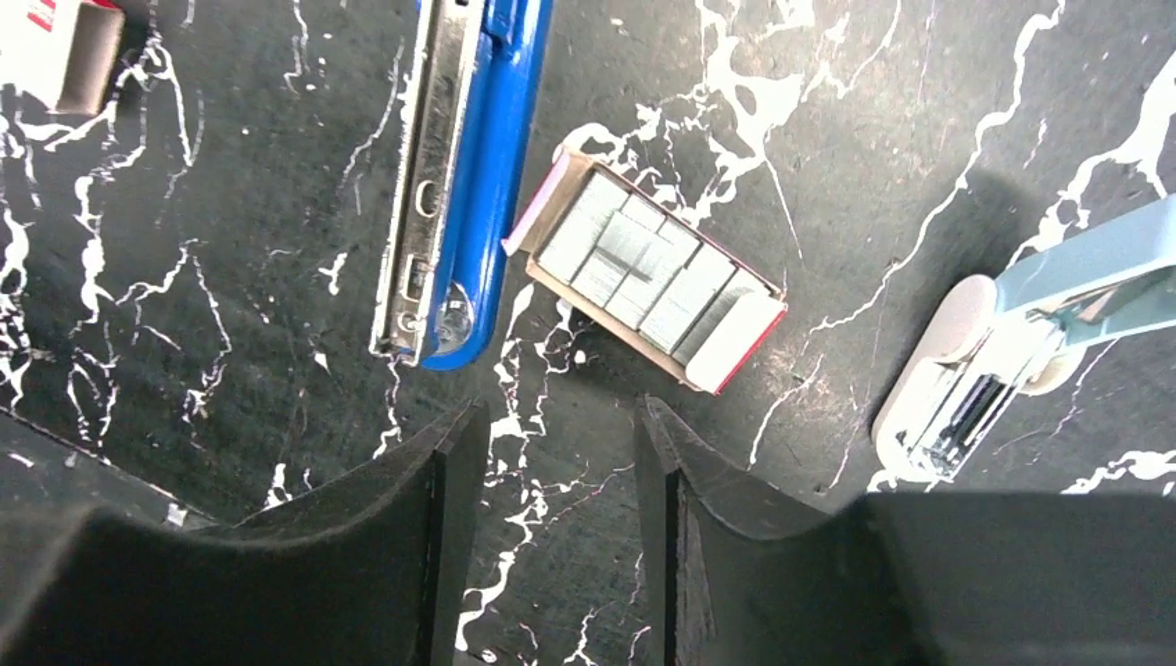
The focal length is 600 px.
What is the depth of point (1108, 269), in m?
0.120
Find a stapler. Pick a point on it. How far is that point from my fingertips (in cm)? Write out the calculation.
Where the fingertips would meet: at (557, 410), depth ~ 14.9 cm
Stapler: at (479, 35), depth ~ 15.2 cm
Forward = object depth - fingertip depth = 15.2 - 14.9 = 0.3 cm
Right of the fingertips ~ -2.0 cm
Down from the fingertips ~ -9.5 cm
Total distance = sqrt(forward**2 + right**2 + down**2) = sqrt(0.3**2 + (-2.0)**2 + (-9.5)**2) = 9.7 cm
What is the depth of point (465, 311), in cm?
20.2
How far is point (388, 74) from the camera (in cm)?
18.7
